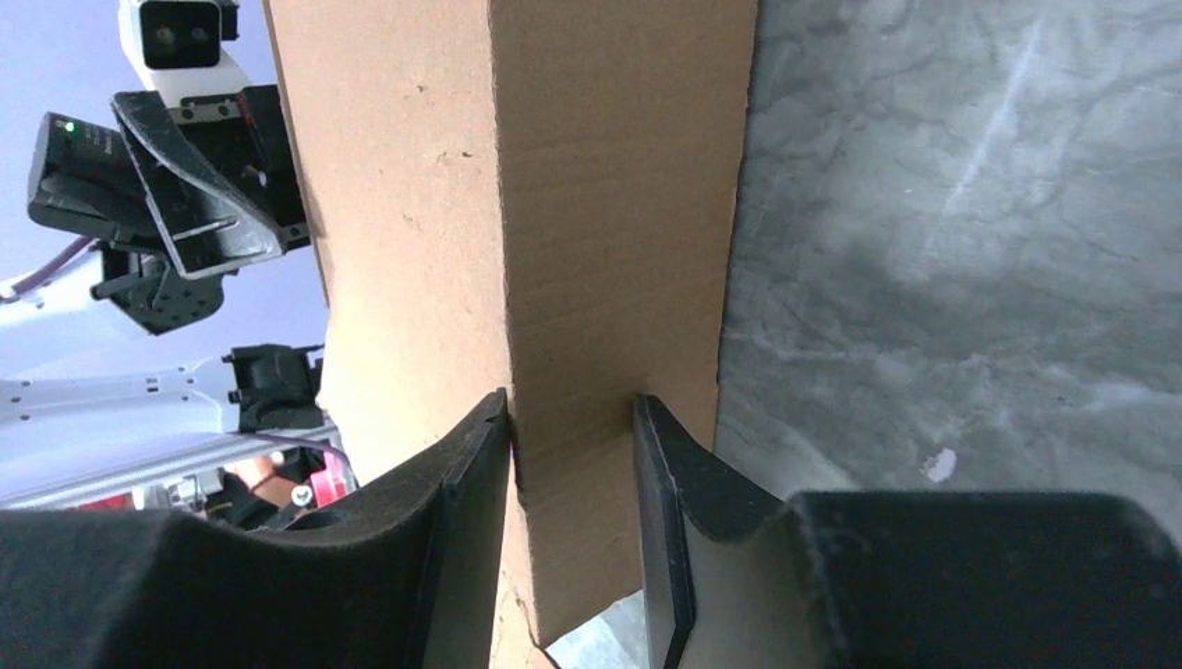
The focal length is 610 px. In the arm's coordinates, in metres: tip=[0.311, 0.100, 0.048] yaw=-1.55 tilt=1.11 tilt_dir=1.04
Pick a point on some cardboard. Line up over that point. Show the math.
Cardboard: pixel (515, 128)
Going straight down, the gripper lands at: (598, 402)
Error right in the picture ≈ 0.008 m (measured parallel to the ground, though from here the point appears left of the landing spot)
Error up in the picture ≈ 0.066 m
Picture right, in the arm's axes = (cos(yaw), sin(yaw)) = (cos(-1.55), sin(-1.55)) = (0.021, -1.000)
Picture up, in the arm's axes = (-sin(yaw), cos(yaw)) = (1.000, 0.021)
Move = error right · picture right + error up · picture up = 0.008 · (0.021, -1.000) + 0.066 · (1.000, 0.021) = (0.066, -0.007) m
New position = tip + move = (0.311, 0.100) + (0.066, -0.007) = (0.377, 0.093) m
Distance to move = √(0.066² + (-0.007)²) = 0.066 m
Already lined up (within 0.02 m)? 0.066 ≥ 0.02, so no
